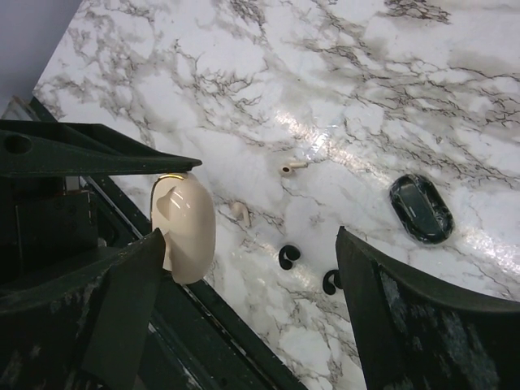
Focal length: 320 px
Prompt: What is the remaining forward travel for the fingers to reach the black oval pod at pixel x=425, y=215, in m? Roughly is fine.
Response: 0.08m ahead.

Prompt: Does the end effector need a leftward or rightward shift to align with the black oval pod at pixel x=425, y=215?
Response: I'd say right.

